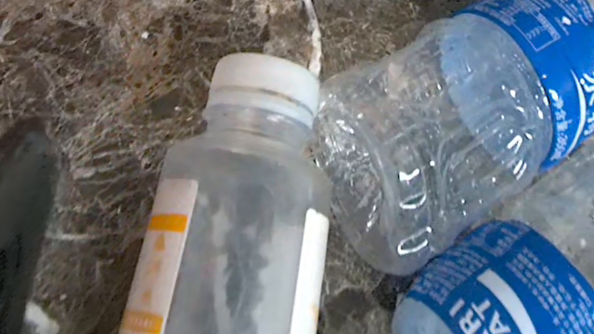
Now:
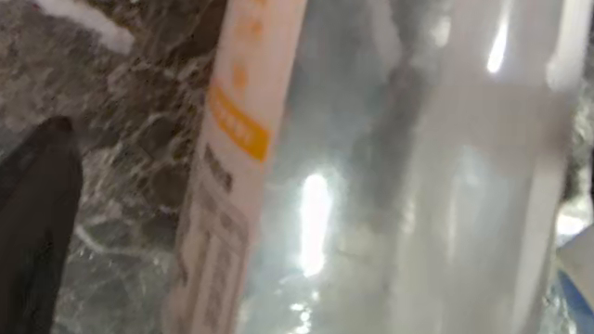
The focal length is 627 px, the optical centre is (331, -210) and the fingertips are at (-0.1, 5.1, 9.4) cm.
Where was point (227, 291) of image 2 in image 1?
out of view
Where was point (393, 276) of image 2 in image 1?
out of view
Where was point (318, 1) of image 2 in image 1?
[190, 243]
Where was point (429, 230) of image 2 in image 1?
out of view
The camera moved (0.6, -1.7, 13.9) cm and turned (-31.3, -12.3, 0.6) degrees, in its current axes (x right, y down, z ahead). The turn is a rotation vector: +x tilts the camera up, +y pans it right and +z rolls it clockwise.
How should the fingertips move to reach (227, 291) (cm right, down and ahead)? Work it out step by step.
Same point in image 1: out of view, so can't triangulate
Depth by eye ≈ 8.2 cm
Right of the camera ≈ -1.4 cm
Down from the camera ≈ 6.2 cm
From the fingertips = (right, down, depth) − fingertips = (-1.4, 6.2, 8.2) − (-0.1, 5.1, 9.4) = (-1.3, 1.1, -1.2) cm
Between the fingers? yes
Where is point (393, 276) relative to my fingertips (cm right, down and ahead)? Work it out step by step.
Same point in image 1: out of view, so can't triangulate
Depth by eye ≈ 8.1 cm
Right of the camera ≈ 0.8 cm
Down from the camera ≈ 5.9 cm
From the fingertips = (right, down, depth) − fingertips = (0.8, 5.9, 8.1) − (-0.1, 5.1, 9.4) = (0.9, 0.8, -1.3) cm
Between the fingers? yes
